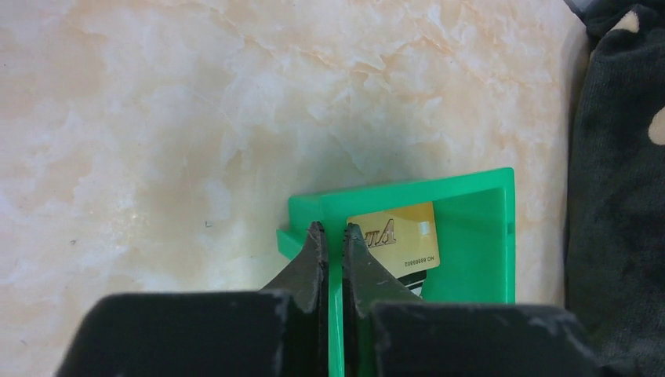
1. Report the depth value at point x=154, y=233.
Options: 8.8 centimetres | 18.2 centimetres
18.2 centimetres
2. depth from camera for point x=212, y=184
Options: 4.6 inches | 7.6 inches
7.6 inches
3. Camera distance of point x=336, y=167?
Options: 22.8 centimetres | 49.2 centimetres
22.8 centimetres
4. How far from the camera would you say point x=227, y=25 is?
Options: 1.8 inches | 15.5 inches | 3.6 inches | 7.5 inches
7.5 inches
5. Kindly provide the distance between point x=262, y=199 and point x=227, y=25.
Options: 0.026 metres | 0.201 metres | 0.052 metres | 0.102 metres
0.102 metres
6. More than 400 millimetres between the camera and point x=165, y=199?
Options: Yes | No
No
